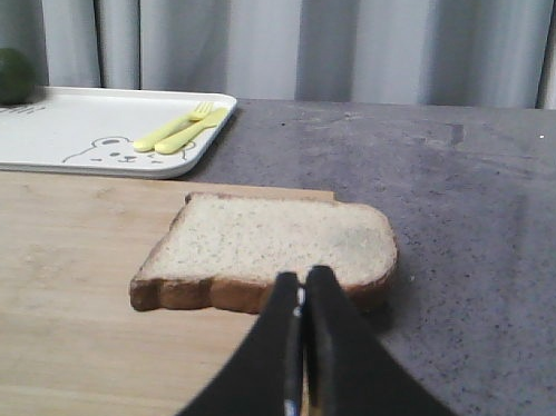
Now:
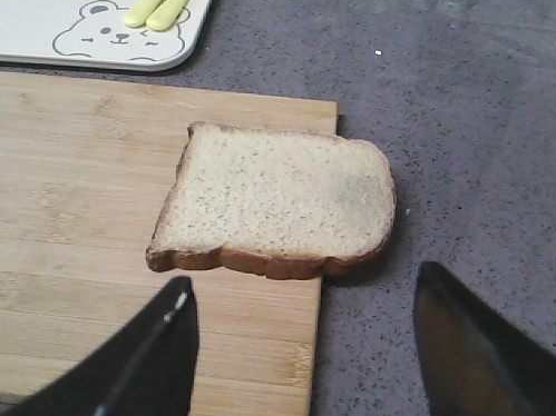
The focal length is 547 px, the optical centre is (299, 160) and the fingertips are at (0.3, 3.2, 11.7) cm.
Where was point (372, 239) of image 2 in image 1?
[374, 273]
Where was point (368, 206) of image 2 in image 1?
[368, 249]
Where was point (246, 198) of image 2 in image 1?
[242, 243]
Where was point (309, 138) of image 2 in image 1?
[306, 202]
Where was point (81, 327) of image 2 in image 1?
[46, 357]
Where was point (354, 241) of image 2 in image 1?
[356, 275]
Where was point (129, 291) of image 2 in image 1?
[107, 327]
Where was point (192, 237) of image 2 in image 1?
[182, 270]
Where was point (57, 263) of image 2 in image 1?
[31, 303]
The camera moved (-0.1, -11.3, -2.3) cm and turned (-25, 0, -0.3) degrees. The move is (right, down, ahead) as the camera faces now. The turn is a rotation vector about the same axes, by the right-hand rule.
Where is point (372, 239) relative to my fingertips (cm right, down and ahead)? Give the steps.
Same point in image 1: (374, 273)
Lens distortion: small
With the camera's turn undone = (374, 273) rotated by (25, 0, 0.3) degrees = (375, 31)
Shift in y = 31 - 239 = -208 px
Pixels from centre = 31 - 160 = -129 px
Depth = (focal length · move down - pixels from centre · move ahead) / shift = (547 · (-11.3) - (-129) · (-2.3)) / (-208) = (-6181.1 - 296.7) / (-208) = -6477.8 / (-208) = 31.1 cm
Right of the camera = (x - centre x) · depth / focal length = (372 - 299) · 31.1 / 547 = 4.2 cm
Down from the camera = (y - centre y) · depth / focal length = (239 - 160) · 31.1 / 547 = 4.5 cm
Offset = (right, down, depth) - fingertips = (4.2, 4.5, 31.1) - (0.3, 3.2, 11.7) = (3.9, 1.3, 19.4) cm
Between the fingers? no
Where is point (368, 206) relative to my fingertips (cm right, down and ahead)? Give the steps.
Same point in image 1: (368, 249)
Lens distortion: small
With the camera's turn undone = (368, 249) rotated by (25, 0, 0.3) degrees = (370, 6)
Shift in y = 6 - 206 = -200 px
Pixels from centre = 6 - 160 = -154 px
Depth = (focal length · move down - pixels from centre · move ahead) / shift = (547 · (-11.3) - (-154) · (-2.3)) / (-200) = (-6181.1 - 354.2) / (-200) = -6535.3 / (-200) = 32.7 cm
Right of the camera = (x - centre x) · depth / focal length = (368 - 299) · 32.7 / 547 = 4.1 cm
Down from the camera = (y - centre y) · depth / focal length = (206 - 160) · 32.7 / 547 = 2.7 cm
Offset = (right, down, depth) - fingertips = (4.1, 2.7, 32.7) - (0.3, 3.2, 11.7) = (3.8, -0.5, 21.0) cm
Between the fingers? no
